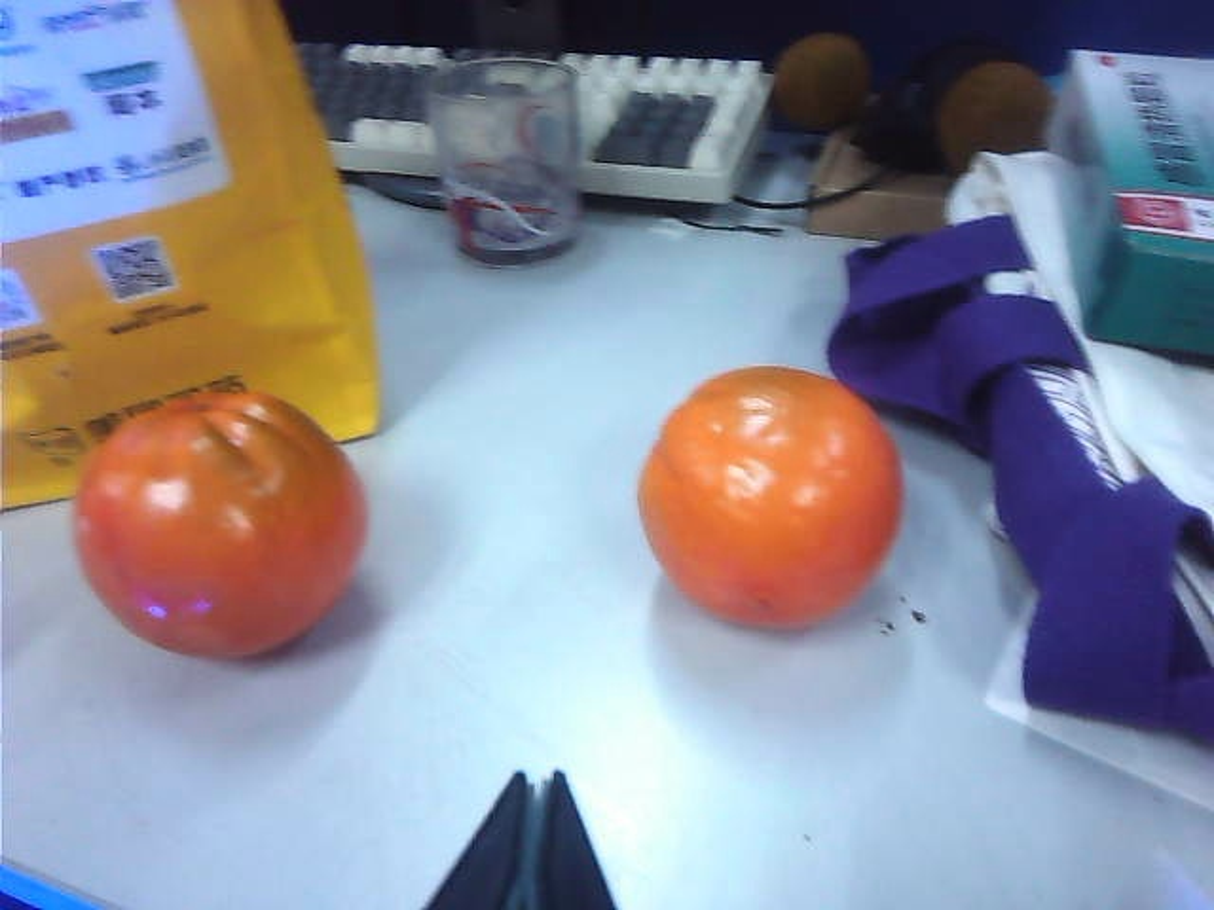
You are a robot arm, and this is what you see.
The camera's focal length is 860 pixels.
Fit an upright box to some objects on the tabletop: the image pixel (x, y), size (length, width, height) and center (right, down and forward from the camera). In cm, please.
orange tomato: [771, 495], [6.4, 5.2, 7.4], [4.6, 2.3, 25.0] cm

